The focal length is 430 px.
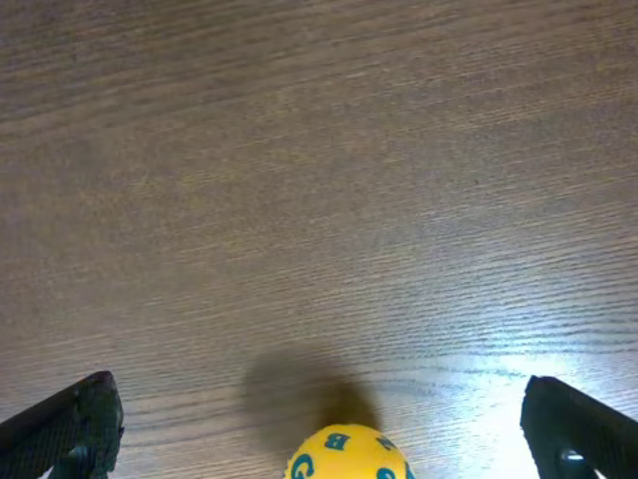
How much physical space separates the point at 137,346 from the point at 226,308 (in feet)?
0.17

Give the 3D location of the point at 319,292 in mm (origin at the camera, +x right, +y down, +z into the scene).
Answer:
(0, 27, 223)

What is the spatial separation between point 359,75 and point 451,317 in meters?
0.13

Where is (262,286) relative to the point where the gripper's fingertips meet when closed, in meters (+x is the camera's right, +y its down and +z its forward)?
(-0.031, -0.010, 0.128)

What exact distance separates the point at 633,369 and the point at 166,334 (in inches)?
9.93

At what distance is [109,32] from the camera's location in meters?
0.20

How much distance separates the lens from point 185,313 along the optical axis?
226 mm

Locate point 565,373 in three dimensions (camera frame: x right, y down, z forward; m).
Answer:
(0.134, 0.073, 0.231)

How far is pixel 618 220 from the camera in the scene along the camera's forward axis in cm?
21.4

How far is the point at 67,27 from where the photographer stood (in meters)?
0.20

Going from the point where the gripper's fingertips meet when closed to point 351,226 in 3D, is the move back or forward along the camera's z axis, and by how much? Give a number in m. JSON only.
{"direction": "forward", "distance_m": 0.122}

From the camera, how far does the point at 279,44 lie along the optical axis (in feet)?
0.66

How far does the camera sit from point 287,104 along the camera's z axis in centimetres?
20.6

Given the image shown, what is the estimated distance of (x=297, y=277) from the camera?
0.22m

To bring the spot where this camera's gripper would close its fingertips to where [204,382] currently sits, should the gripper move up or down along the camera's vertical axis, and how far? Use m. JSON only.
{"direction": "down", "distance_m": 0.042}

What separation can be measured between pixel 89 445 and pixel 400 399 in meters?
0.18

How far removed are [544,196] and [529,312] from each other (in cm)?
6.1

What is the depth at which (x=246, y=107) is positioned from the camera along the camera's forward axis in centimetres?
20.6

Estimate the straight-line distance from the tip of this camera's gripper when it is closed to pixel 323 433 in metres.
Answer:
0.13

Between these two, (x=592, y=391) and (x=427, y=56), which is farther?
(x=592, y=391)

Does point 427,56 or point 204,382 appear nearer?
point 427,56

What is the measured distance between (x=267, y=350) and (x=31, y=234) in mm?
134

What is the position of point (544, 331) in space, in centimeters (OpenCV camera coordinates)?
(12.0, 4.9, 22.6)

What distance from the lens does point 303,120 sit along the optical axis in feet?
0.68

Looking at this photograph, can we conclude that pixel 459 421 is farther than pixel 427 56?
Yes
